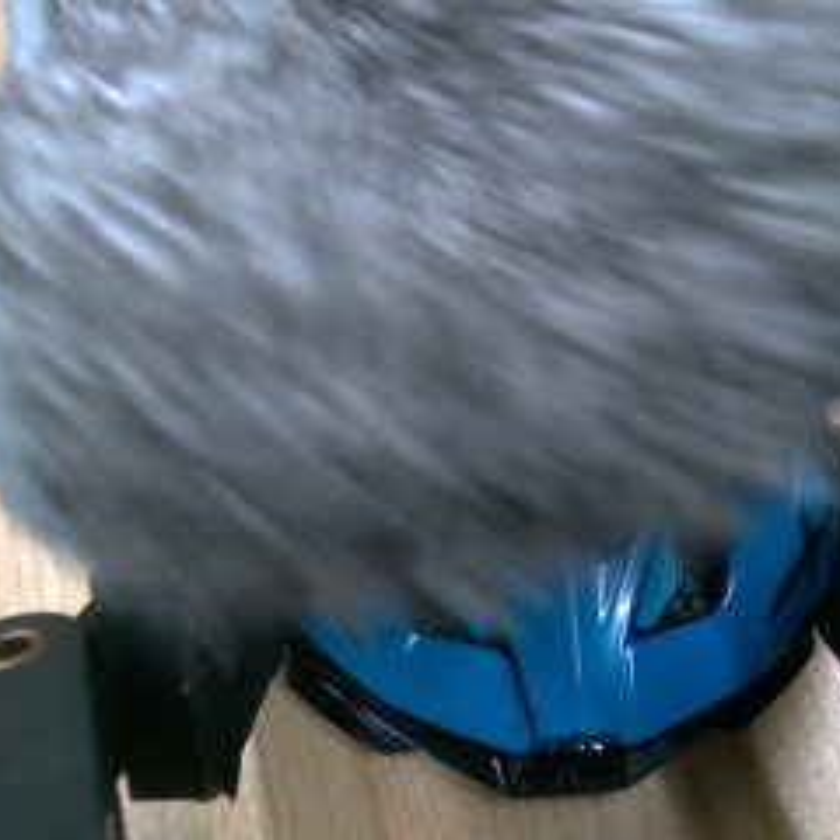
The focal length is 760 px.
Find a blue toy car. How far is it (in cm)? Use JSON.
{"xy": [659, 642], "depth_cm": 7.4}
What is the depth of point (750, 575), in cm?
7.6
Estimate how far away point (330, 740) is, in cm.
9.4
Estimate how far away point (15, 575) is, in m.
0.105
